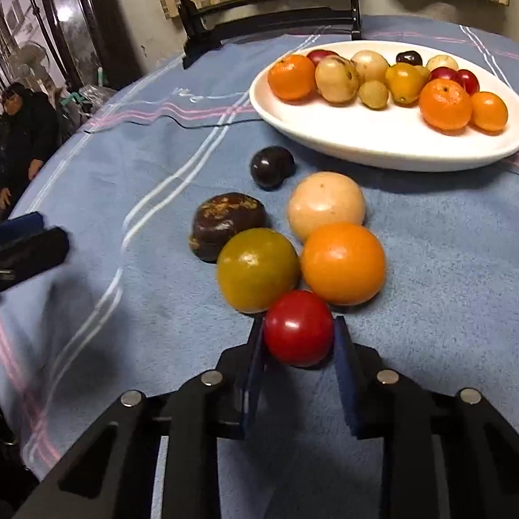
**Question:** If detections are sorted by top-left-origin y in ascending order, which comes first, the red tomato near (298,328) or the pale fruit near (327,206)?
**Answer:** the pale fruit

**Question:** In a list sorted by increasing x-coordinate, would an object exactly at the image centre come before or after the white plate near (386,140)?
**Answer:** before

